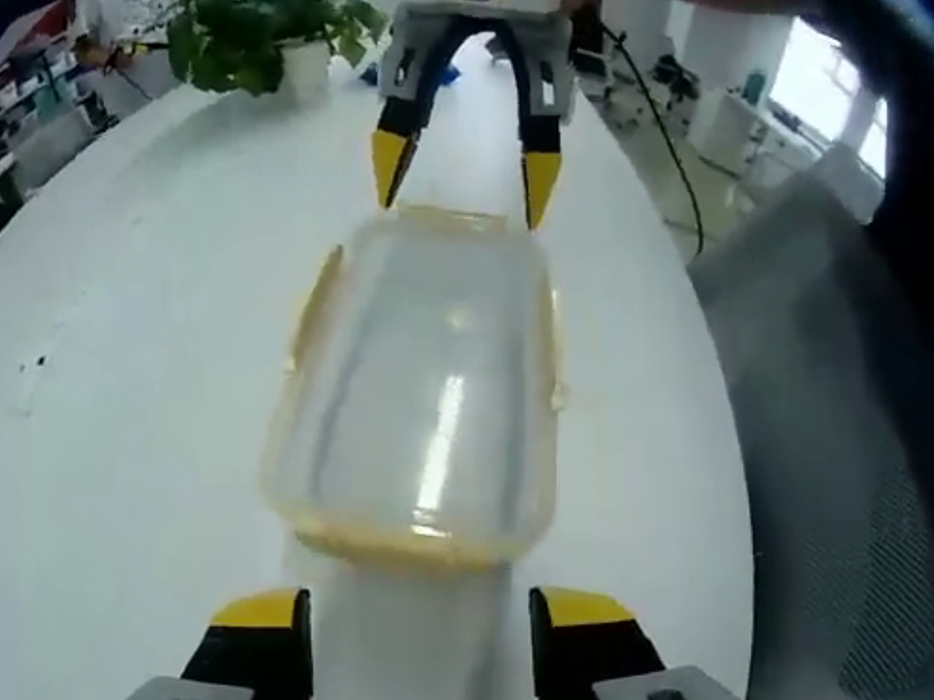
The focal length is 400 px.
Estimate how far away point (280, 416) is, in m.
0.229
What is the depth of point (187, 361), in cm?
24.9
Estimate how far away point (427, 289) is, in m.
0.281
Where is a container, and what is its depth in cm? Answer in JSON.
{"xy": [410, 455], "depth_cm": 21.9}
